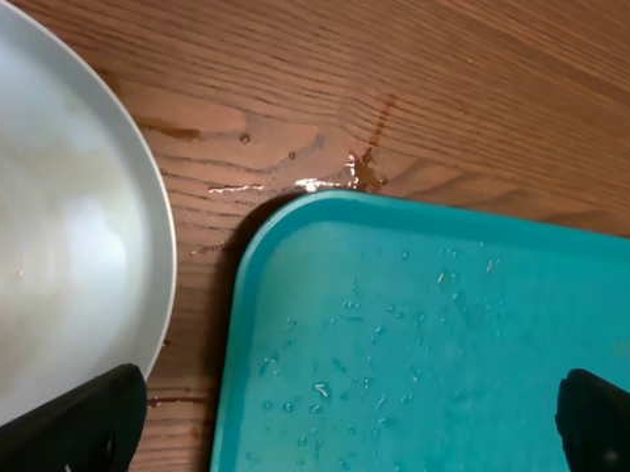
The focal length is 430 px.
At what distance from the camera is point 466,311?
25.2 cm

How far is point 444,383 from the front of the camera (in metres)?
0.249

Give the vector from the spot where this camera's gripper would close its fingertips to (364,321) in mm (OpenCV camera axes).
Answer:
(19, 12, 132)

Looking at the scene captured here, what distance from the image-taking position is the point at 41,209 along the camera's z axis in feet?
0.548

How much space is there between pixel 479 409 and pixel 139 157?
9.43 inches

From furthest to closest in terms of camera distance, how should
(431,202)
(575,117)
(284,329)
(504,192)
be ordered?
(575,117), (504,192), (431,202), (284,329)

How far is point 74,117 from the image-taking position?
0.162 m

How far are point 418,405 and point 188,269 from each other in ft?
0.495

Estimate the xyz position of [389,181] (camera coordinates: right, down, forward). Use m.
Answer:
(0.041, -0.030, 0.231)

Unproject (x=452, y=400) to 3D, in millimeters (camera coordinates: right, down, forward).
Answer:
(84, 100, 252)

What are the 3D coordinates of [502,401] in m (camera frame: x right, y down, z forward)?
(0.122, 0.109, 0.268)

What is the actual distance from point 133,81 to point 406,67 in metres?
0.137

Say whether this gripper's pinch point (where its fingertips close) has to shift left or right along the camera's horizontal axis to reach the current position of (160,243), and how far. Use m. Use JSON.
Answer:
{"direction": "left", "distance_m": 0.067}

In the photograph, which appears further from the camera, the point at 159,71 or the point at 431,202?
the point at 431,202

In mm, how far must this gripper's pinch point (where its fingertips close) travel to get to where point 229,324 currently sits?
118

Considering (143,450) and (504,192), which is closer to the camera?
(143,450)

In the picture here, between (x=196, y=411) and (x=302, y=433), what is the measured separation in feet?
0.180

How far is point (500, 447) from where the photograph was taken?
26.9 cm

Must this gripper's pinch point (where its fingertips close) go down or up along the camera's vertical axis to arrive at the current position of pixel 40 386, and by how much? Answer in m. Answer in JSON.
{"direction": "down", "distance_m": 0.023}

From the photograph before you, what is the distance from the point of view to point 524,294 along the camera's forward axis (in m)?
0.271

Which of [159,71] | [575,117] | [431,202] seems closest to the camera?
[159,71]

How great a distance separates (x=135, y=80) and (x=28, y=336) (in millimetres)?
109

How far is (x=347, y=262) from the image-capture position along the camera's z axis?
221 mm

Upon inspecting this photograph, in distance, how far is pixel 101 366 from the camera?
173mm

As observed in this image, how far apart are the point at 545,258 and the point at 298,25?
0.213 m

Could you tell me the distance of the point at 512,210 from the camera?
267 mm

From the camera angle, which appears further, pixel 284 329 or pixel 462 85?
pixel 462 85
